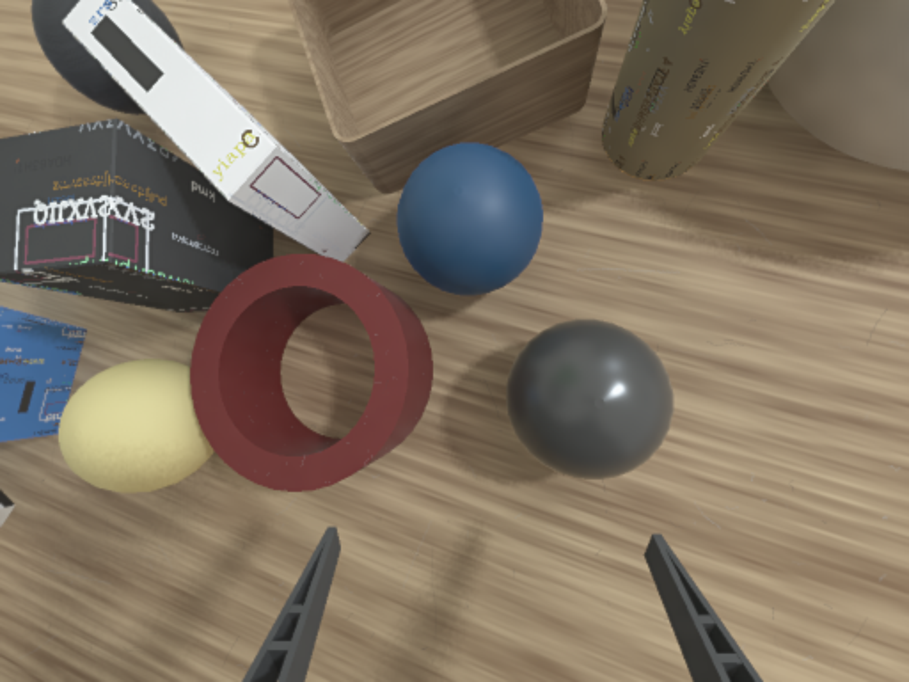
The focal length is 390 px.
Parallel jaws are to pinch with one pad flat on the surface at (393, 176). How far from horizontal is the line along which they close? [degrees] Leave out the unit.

0

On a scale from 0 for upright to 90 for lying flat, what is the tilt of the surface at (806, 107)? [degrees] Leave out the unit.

24

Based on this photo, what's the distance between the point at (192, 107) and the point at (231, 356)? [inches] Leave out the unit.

4

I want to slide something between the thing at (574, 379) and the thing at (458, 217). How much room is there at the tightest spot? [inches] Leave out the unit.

1

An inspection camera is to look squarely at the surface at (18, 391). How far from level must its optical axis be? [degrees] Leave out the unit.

0

